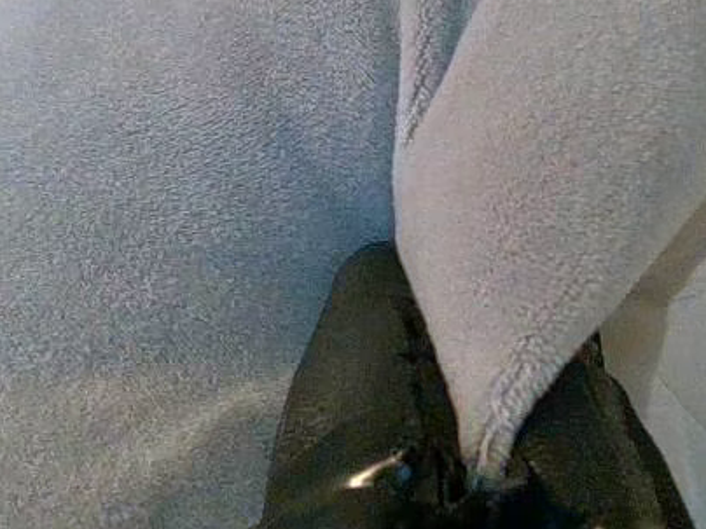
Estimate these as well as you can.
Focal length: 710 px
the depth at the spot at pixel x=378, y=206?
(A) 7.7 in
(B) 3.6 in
(B)
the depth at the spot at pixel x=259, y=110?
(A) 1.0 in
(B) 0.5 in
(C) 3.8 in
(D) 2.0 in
(C)
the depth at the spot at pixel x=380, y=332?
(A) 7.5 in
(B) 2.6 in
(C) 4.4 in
(B)
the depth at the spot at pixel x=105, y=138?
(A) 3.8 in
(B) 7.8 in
(A)
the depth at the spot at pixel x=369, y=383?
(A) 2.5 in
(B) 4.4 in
(A)
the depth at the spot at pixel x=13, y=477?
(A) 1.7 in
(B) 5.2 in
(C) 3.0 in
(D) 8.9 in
(C)
